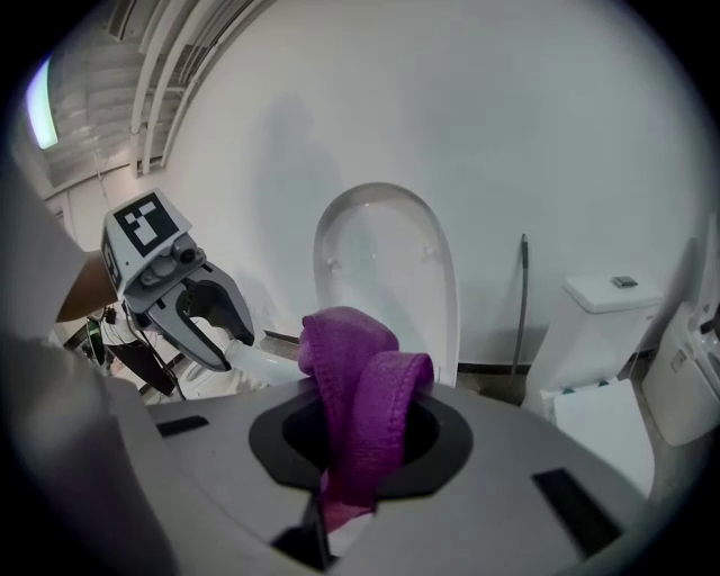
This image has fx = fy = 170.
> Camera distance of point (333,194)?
72 cm
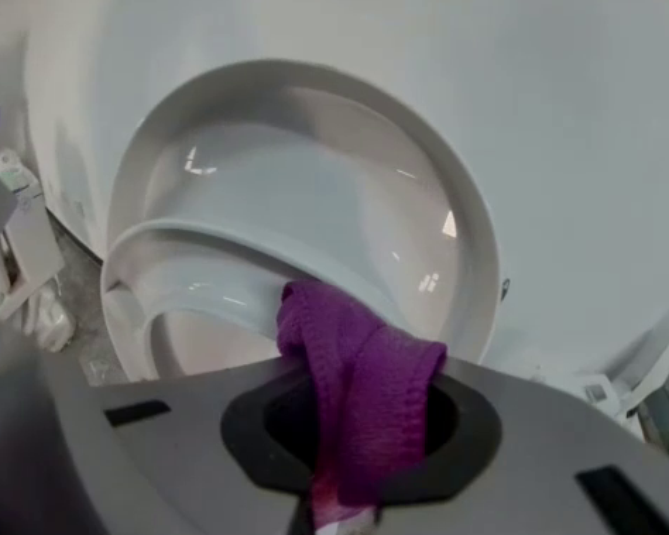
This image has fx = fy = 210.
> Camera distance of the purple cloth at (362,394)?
8 cm
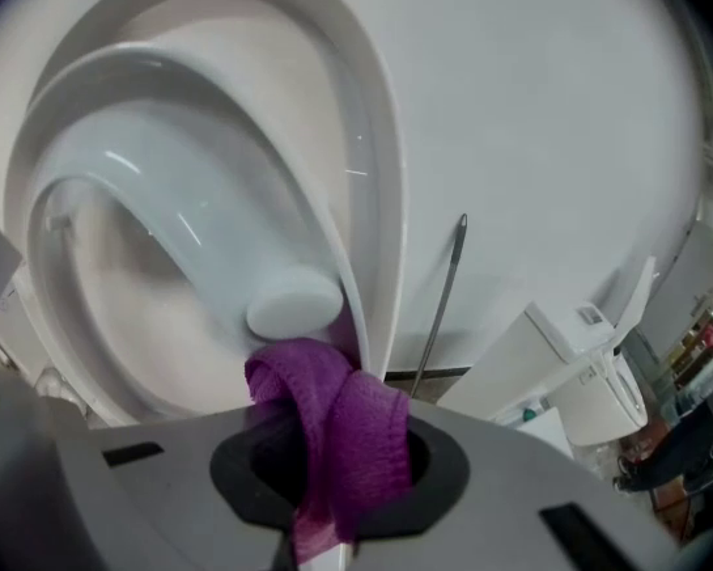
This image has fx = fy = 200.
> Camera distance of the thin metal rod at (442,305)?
61 cm
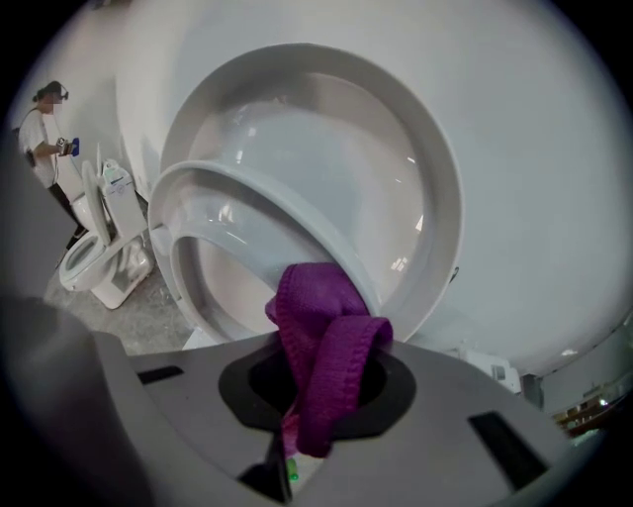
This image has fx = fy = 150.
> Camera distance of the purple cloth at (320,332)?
9 cm
